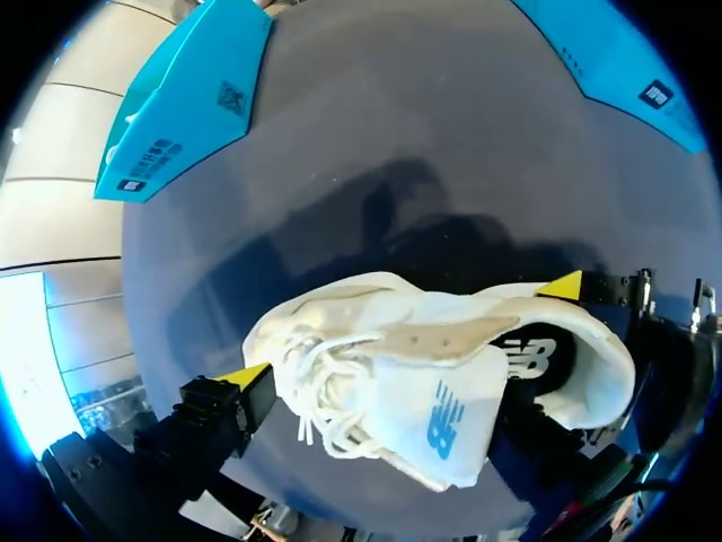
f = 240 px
Question: Give the depth of the spot at (466, 317) relative to the camera. In m, please. Use a full sentence.
Answer: Judging by eye, the spot at (466, 317) is 0.102 meters from the camera.

Question: Which of the spot at (282, 409) and the spot at (530, 201) is at the greater distance from the camera? Use a full sentence.
Answer: Between the spot at (282, 409) and the spot at (530, 201), the one lying at greater depth is the spot at (282, 409).

Question: Distance from camera to the spot at (311, 226) minus distance to the spot at (319, 314): what is it (m)? Use a full sentence.
Answer: The difference in camera distance, the spot at (311, 226) minus the spot at (319, 314), is 0.069 meters.

